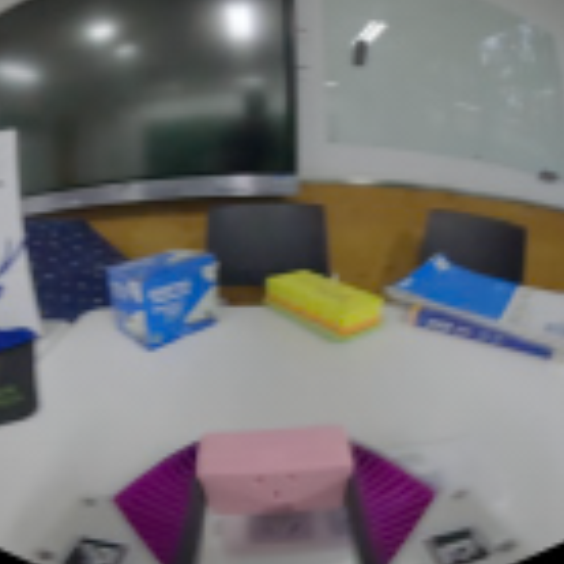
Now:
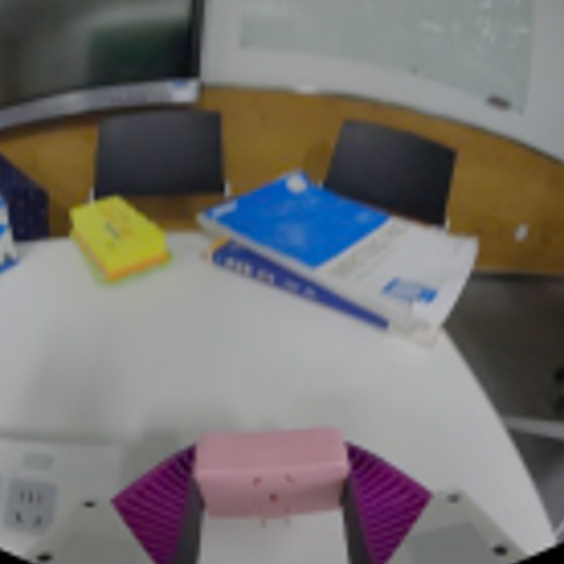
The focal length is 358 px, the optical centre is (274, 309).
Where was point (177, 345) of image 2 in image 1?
[431, 379]
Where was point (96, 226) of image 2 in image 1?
[305, 292]
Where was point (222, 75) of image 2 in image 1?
[315, 170]
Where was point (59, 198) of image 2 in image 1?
hidden
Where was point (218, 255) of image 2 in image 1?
[420, 318]
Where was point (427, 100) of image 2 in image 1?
[490, 183]
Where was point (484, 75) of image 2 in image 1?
[533, 151]
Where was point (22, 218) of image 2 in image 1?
hidden
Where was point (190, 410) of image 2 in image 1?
[469, 419]
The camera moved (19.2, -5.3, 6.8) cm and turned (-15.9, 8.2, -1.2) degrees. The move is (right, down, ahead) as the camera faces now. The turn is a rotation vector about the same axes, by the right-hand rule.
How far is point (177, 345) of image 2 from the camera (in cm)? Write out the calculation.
Same point in image 1: (431, 379)
Lens distortion: too large to triangulate
Estimated depth ≈ 29.6 cm
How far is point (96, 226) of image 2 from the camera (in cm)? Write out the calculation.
Same point in image 1: (305, 292)
Lens distortion: too large to triangulate
Estimated depth ≈ 37.4 cm
